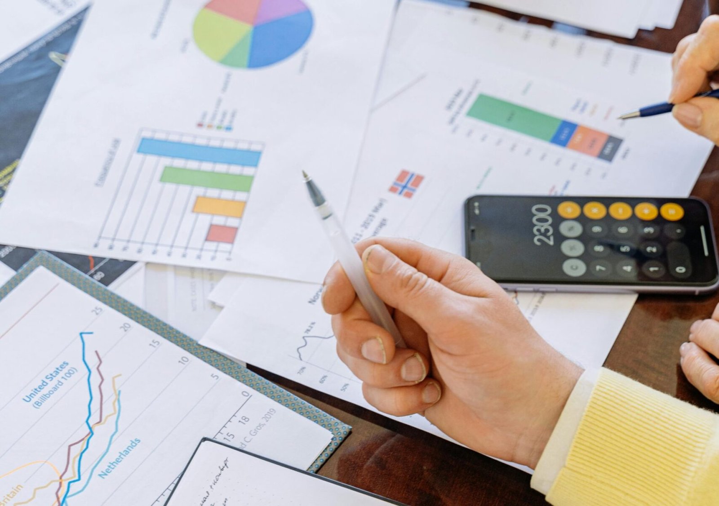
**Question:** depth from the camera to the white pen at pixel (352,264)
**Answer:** 550 millimetres.

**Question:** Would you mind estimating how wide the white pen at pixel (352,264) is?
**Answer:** 11 millimetres.

